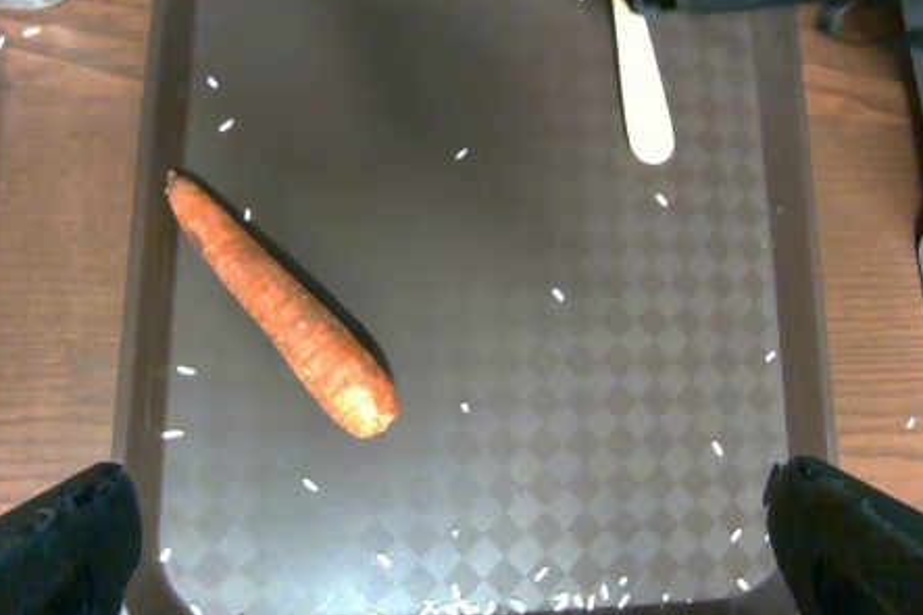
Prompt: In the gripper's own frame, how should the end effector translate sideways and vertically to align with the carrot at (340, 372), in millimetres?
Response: Aligning the claw with the carrot at (340, 372) in the gripper's own frame takes 39 mm left and 75 mm down.

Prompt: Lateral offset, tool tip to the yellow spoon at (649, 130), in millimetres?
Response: Something like 95 mm right.

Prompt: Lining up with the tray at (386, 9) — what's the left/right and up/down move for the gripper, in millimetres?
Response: The move is 28 mm left and 38 mm up.

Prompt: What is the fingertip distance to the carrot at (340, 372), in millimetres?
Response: 158 mm in a straight line.

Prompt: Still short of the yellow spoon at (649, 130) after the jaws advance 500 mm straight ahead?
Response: No.

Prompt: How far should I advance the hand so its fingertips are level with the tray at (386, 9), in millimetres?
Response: About 256 mm along the axis.

